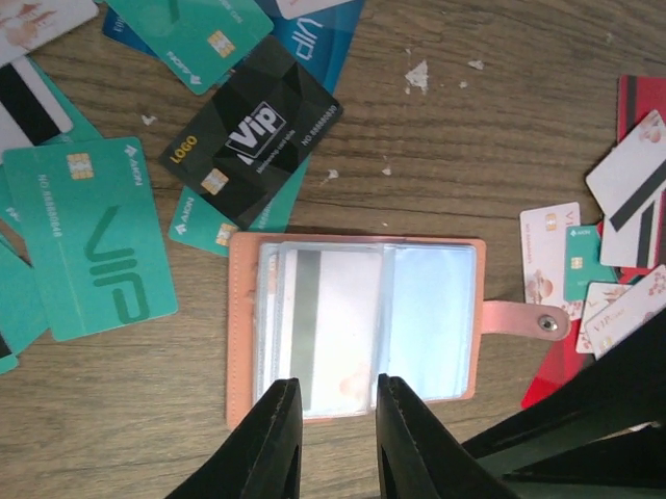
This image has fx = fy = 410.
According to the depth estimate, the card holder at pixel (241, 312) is 8.3 in from the camera.
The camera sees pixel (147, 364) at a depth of 7.9 in.
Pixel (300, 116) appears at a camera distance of 8.4 in.
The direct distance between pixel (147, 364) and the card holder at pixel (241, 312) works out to 2.0 in.
